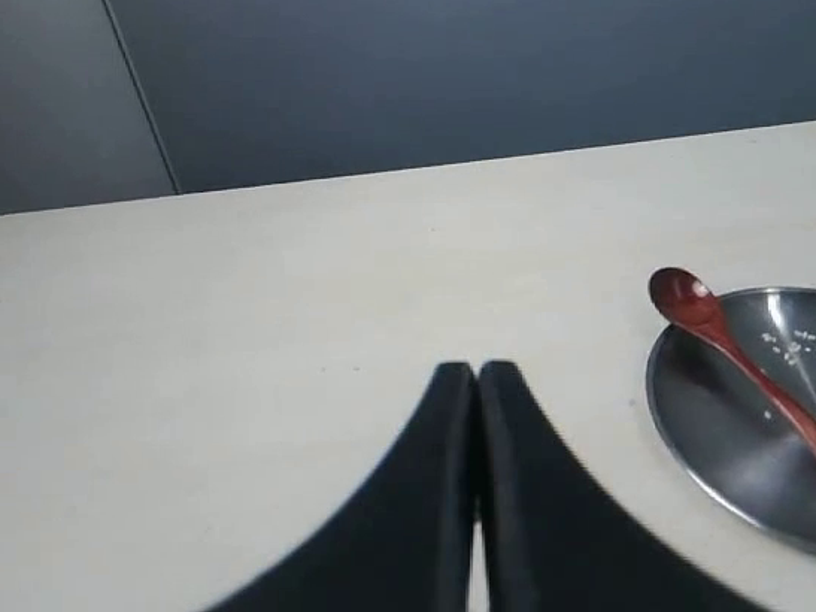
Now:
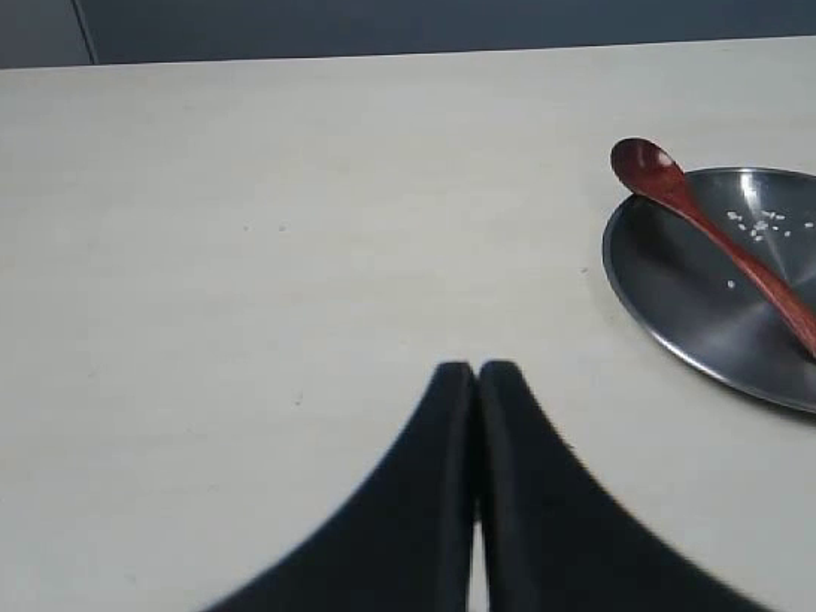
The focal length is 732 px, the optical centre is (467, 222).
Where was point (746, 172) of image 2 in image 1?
[775, 292]
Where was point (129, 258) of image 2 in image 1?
[226, 410]
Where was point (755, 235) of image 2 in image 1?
[788, 358]
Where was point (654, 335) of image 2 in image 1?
[691, 475]
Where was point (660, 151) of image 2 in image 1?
[694, 280]
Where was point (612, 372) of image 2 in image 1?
[660, 515]
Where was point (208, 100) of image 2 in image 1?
[280, 233]
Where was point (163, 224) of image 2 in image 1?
[252, 372]
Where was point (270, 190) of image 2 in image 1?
[342, 329]
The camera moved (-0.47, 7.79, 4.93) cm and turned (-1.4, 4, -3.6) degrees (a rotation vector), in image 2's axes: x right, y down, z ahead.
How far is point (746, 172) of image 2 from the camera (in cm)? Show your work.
Match in image 1: (775, 292)
Lens distortion: small
With the camera's turn undone = (775, 292) rotated by (1.4, -4, 3.6) degrees = (712, 289)
Shift in y = 289 - 172 = 117 px
Pixels from centre = 289 - 222 = 67 px
Depth = (focal length · move down - pixels from centre · move ahead) / shift = (732 · 7.79 - 67 · 4.93) / 117 = (5702.28 - 330.31) / 117 = 5371.97 / 117 = 45.9 cm
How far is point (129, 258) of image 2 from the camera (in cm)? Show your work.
Match in image 1: (226, 410)
Lens distortion: small
With the camera's turn undone = (226, 410) rotated by (1.4, -4, 3.6) degrees = (158, 378)
Shift in y = 378 - 258 = 120 px
Pixels from centre = 378 - 222 = 156 px
Depth = (focal length · move down - pixels from centre · move ahead) / shift = (732 · 7.79 - 156 · 4.93) / 120 = (5702.28 - 769.08) / 120 = 4933.2 / 120 = 41.1 cm
